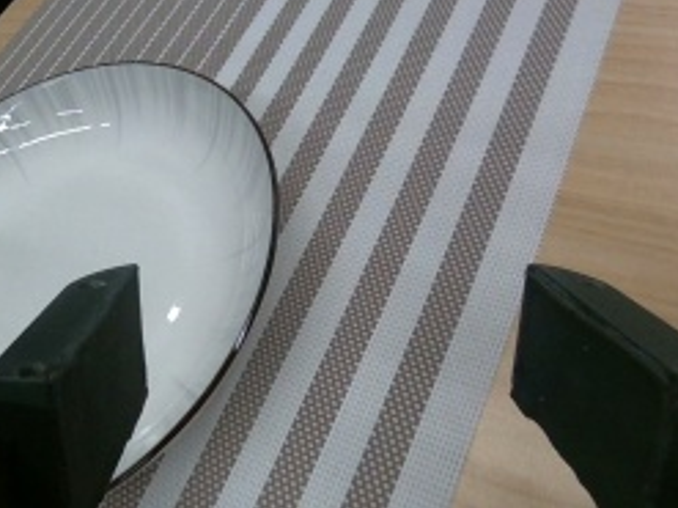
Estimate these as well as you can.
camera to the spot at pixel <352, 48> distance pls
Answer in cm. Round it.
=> 25
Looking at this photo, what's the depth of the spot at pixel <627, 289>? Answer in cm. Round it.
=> 17
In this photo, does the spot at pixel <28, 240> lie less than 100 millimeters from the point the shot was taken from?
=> no
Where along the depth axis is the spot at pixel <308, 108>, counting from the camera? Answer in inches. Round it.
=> 9
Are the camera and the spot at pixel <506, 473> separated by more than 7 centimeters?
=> yes
